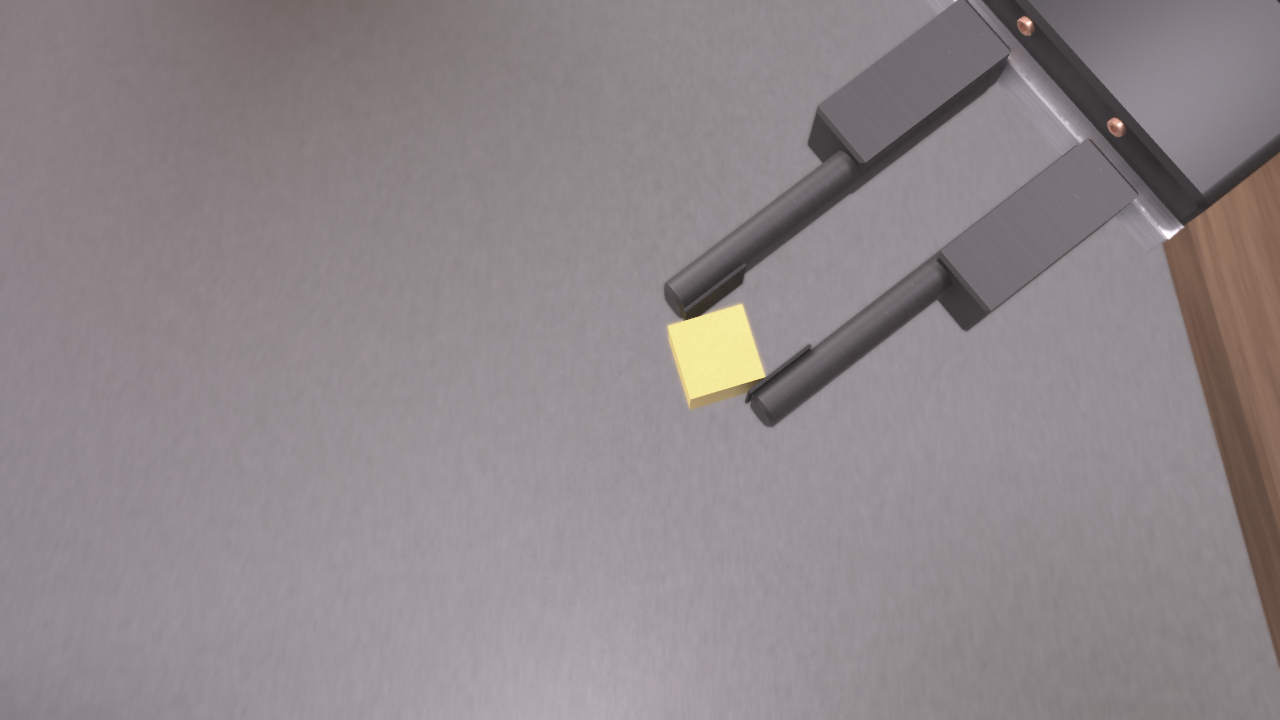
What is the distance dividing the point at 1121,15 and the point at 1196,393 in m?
1.246

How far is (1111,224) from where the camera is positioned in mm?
1578

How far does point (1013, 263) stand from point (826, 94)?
4.903 ft

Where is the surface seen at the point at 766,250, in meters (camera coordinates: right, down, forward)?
(0.032, -0.028, 0.313)

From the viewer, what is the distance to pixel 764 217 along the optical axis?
0.310 m

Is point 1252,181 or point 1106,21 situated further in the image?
point 1252,181

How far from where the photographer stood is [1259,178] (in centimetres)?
45.1

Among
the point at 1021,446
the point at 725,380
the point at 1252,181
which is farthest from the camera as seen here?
the point at 1021,446

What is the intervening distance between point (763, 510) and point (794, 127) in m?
0.599

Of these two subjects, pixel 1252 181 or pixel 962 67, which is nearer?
pixel 962 67

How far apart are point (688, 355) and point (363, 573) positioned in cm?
112.8

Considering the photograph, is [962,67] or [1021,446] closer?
[962,67]

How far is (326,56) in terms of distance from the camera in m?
1.854

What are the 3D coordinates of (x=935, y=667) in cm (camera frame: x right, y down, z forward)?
(30.2, 31.4, 126.0)

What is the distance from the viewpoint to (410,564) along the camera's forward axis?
136.3 cm

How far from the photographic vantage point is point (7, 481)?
1457 mm

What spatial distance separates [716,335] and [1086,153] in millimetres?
102

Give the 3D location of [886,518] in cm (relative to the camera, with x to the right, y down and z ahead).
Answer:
(27.2, 17.5, 136.0)

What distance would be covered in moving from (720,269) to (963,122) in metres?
1.483

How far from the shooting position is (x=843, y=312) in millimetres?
1524

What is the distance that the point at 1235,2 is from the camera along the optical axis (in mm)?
303

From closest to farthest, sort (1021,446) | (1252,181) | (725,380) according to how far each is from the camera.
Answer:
(725,380), (1252,181), (1021,446)

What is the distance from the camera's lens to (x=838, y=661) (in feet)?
4.167
